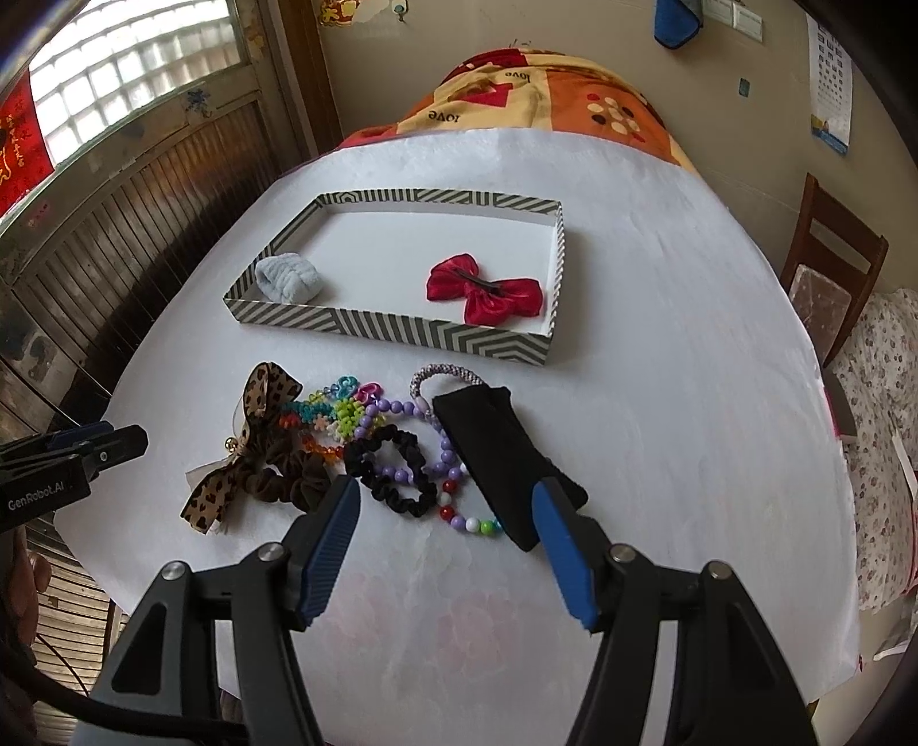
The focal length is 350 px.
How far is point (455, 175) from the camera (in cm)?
42.8
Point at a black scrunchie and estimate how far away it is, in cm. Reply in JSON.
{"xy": [384, 490], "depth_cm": 21.6}
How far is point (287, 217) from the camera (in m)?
0.46
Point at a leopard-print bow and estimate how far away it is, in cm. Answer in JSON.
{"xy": [269, 387], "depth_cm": 23.1}
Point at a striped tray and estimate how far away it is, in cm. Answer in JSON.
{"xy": [374, 325], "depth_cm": 28.1}
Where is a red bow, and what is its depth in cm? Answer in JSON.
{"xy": [492, 304], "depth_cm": 29.2}
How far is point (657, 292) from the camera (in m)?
0.31
